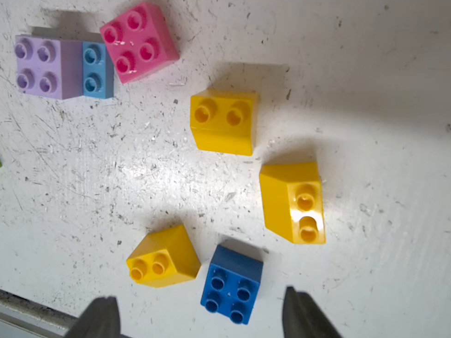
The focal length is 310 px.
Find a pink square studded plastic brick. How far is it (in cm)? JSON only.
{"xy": [137, 37], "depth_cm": 16.6}
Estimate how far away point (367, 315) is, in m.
0.188
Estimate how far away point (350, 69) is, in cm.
15.8
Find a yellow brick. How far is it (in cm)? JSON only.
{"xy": [288, 183], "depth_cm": 15.1}
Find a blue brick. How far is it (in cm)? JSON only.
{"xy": [236, 271], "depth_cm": 18.6}
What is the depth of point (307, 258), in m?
0.189
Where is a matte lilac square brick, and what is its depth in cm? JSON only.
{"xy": [48, 58], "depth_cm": 17.0}
